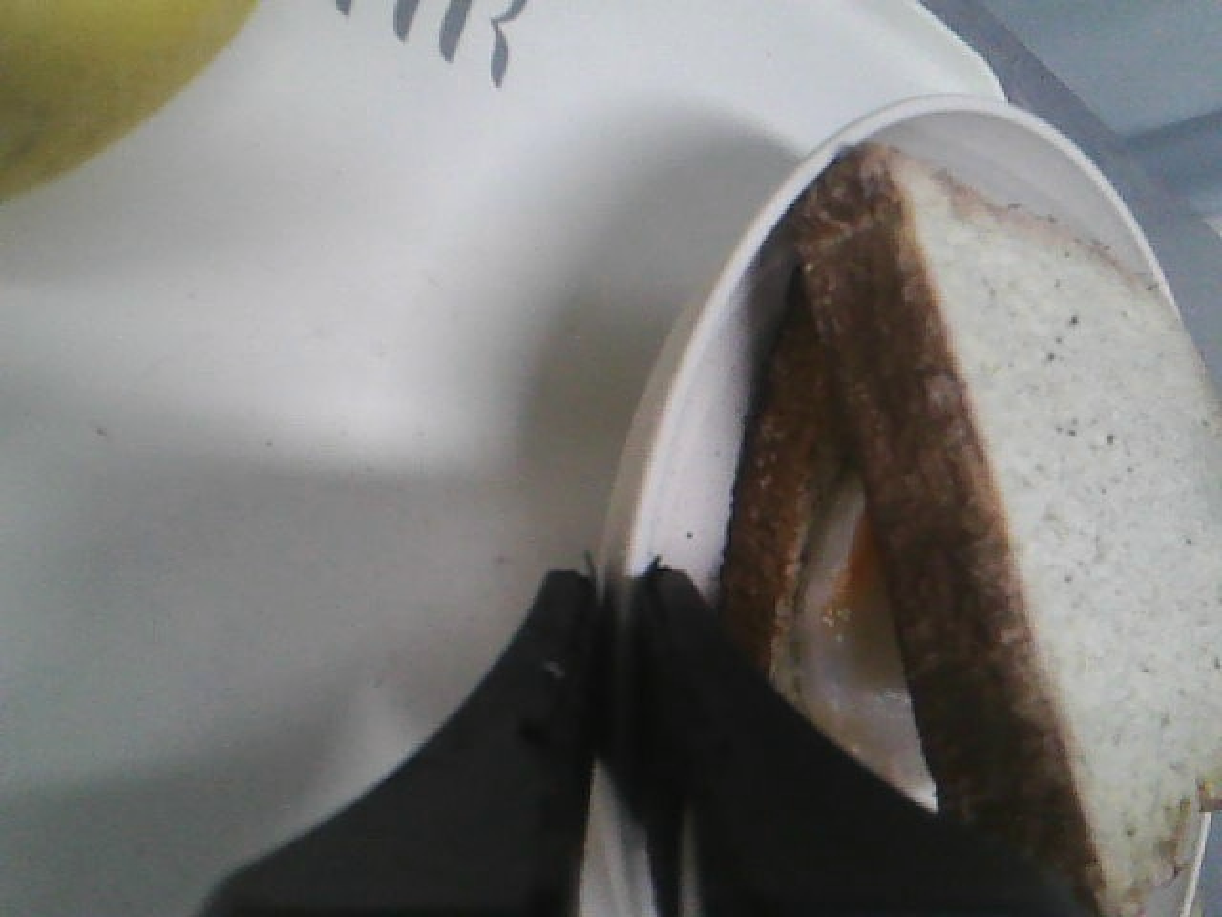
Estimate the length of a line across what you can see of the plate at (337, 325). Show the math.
Actual span ≈ 10.9 cm
Edges: (110, 147), (580, 565)
Span in the image = √((580 − 110)² + (565 − 147)²) = 629 px
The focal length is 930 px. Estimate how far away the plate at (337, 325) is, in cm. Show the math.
Depth = focal length × actual span ÷ span in the image = 930 × 10.9 ÷ 629 = 16.1 cm
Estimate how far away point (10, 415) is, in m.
0.121
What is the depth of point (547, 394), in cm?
18.9
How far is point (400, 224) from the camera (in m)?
0.169
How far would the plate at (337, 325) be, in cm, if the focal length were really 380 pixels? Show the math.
Depth = focal length × actual span ÷ span in the image = 380 × 10.9 ÷ 629 = 6.6 cm
